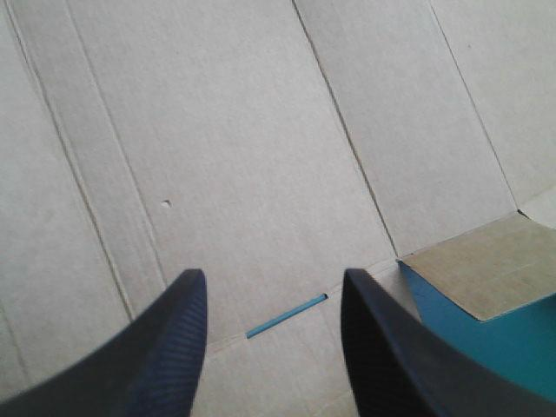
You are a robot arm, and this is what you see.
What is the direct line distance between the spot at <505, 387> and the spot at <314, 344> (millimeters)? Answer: Somewhere around 223 mm.
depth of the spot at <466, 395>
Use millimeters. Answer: Somewhere near 64 mm.
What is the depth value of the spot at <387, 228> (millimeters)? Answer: Roughly 310 mm.
